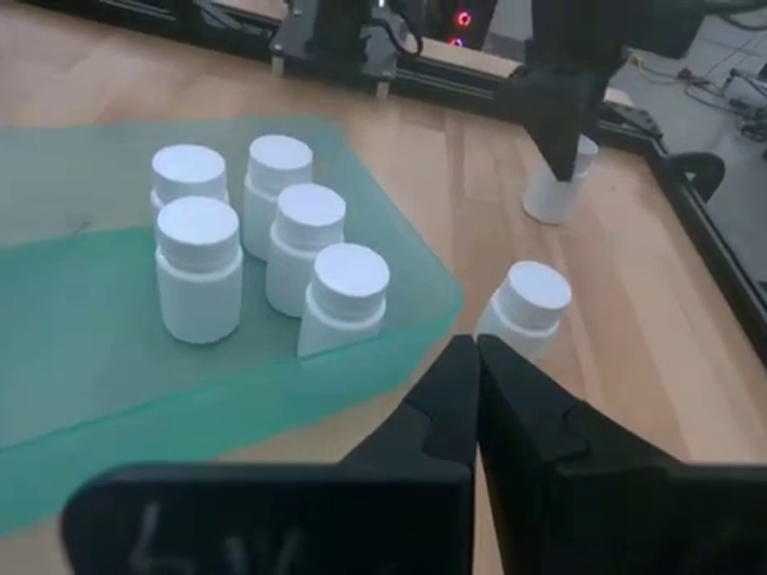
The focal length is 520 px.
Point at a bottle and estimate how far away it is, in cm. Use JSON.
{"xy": [197, 254], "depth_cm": 23.8}
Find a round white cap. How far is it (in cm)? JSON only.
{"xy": [350, 269], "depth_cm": 24.8}
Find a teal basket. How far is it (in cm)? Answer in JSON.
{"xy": [63, 392], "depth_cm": 24.2}
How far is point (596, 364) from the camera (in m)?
0.348
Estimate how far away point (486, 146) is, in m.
0.528
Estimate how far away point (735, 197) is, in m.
2.790
